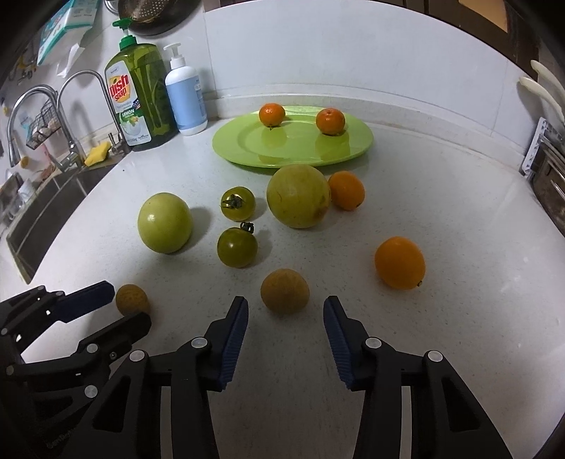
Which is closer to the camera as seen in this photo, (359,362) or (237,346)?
(359,362)

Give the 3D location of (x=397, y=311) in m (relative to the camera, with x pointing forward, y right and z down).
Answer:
(0.129, 0.076, 0.046)

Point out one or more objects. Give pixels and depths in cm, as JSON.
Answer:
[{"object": "green plate", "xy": [247, 148], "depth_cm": 26.6}]

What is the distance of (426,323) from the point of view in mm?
120

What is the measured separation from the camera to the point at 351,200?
0.176 m

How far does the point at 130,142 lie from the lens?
0.325 m

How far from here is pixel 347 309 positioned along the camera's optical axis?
0.440 ft

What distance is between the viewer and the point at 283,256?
0.537 ft

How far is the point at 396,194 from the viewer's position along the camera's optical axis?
8.02 inches

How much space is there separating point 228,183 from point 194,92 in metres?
0.224

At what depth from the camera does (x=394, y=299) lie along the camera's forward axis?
0.134 metres

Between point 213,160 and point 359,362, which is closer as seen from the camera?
point 359,362

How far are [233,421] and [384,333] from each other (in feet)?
0.352

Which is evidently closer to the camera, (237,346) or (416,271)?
(237,346)

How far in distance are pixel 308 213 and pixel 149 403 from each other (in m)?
0.143

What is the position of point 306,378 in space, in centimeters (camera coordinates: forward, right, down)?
(10.8, 1.2, 7.8)

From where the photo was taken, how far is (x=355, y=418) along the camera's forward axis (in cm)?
8.9

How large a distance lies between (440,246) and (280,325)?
15.3cm
